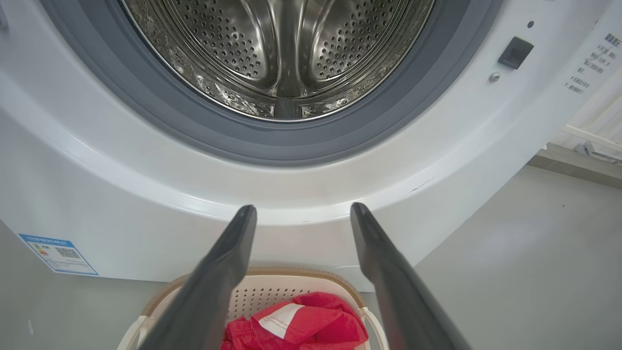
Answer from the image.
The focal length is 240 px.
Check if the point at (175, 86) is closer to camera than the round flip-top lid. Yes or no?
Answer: No round flip-top lid in view, so I can't say.
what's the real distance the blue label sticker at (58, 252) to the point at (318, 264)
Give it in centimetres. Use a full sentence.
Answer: The Euclidean distance from the blue label sticker at (58, 252) to the point at (318, 264) measures 36.4 cm.
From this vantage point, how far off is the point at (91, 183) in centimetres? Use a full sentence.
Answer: The estimated depth of the point at (91, 183) from the camera is 22.1 cm.
